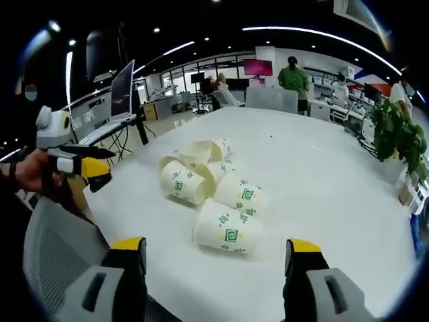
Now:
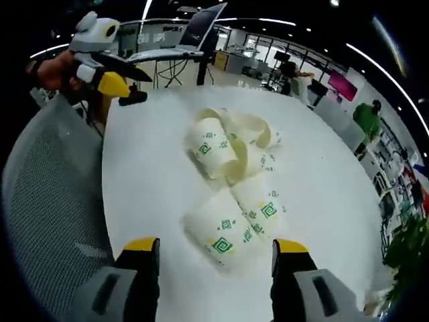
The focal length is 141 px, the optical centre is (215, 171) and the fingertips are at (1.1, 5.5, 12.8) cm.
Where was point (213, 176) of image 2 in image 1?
[197, 202]
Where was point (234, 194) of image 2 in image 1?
[217, 200]
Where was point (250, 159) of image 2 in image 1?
[213, 172]
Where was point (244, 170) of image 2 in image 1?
[214, 182]
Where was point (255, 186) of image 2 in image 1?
[227, 186]
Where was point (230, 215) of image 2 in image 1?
[221, 211]
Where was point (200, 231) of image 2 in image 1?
[209, 236]
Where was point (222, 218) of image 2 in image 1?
[218, 217]
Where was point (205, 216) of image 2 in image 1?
[205, 222]
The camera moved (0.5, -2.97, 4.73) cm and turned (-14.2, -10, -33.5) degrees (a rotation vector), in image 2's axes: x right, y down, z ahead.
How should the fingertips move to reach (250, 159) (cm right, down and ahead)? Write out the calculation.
Same point in image 1: (213, 172)
Lens distortion: small
With the camera's turn undone = (213, 172) rotated by (14.2, 10, 33.5) degrees = (247, 144)
Disparity in y = 144 − 159 = -15 px
Pixels from centre = 144 − 171 = -27 px
Depth = (focal length × move down − pixels from centre × move ahead) ÷ disparity = (141 × (-2.97) − (-27) × 4.73) ÷ (-15) = (-418.77 − (-127.71)) ÷ (-15) = -291.06 ÷ (-15) = 19.4 cm
Right of the camera = (x − centre x) × depth ÷ focal length = (250 − 215) × 19.4 ÷ 141 = 4.8 cm
Down from the camera = (y − centre y) × depth ÷ focal length = (159 − 171) × 19.4 ÷ 141 = -1.7 cm
From the fingertips = (right, down, depth) − fingertips = (4.8, -1.7, 19.4) − (1.1, 5.5, 12.8) = (3.7, -7.2, 6.6) cm
If I closed now, would that point be between the fingertips? no
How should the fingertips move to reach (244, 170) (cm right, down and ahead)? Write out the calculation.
Same point in image 1: (214, 182)
Lens distortion: small
With the camera's turn undone = (214, 182) rotated by (14.2, 10, 33.5) degrees = (242, 153)
Disparity in y = 153 − 170 = -17 px
Pixels from centre = 153 − 171 = -18 px
Depth = (focal length × move down − pixels from centre × move ahead) ÷ disparity = (141 × (-2.97) − (-18) × 4.73) ÷ (-17) = (-418.77 − (-85.14)) ÷ (-17) = -333.63 ÷ (-17) = 19.6 cm
Right of the camera = (x − centre x) × depth ÷ focal length = (244 − 215) × 19.6 ÷ 141 = 4.0 cm
Down from the camera = (y − centre y) × depth ÷ focal length = (170 − 171) × 19.6 ÷ 141 = -0.1 cm
From the fingertips = (right, down, depth) − fingertips = (4.0, -0.1, 19.6) − (1.1, 5.5, 12.8) = (2.9, -5.6, 6.8) cm
If I closed now, would that point be between the fingertips? no
